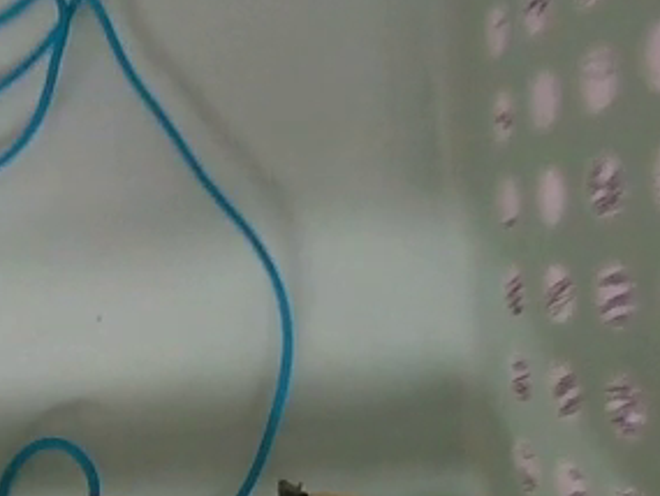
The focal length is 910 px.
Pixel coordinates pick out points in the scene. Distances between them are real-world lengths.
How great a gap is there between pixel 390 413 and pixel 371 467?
1.0 centimetres

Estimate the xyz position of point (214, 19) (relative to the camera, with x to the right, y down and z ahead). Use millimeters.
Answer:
(-22, -43, 168)

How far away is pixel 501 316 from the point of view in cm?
16.3

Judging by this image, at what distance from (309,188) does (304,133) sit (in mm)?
11

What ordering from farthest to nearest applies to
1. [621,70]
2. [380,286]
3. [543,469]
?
[380,286], [543,469], [621,70]

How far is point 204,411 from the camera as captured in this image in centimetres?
16.7

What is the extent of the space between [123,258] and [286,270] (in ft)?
0.099

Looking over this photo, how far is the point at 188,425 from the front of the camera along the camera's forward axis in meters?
0.166

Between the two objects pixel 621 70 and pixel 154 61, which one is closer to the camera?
pixel 621 70

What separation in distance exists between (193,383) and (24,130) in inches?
2.21

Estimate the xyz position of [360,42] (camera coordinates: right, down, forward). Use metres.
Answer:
(0.005, -0.039, 0.173)

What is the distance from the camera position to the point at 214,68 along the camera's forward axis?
16.8 cm

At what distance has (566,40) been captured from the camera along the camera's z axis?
0.136 metres

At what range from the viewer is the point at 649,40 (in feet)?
0.383

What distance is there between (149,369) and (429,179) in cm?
6.3

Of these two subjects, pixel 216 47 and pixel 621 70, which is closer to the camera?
pixel 621 70

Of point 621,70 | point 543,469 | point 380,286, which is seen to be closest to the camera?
point 621,70

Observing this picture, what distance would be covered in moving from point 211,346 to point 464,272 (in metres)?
0.049

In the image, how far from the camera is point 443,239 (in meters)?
0.174

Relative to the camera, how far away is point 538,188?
0.483 feet

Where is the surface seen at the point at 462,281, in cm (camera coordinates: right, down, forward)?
(2.4, 0.6, 17.3)

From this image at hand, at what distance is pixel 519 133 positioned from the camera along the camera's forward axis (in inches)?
5.97
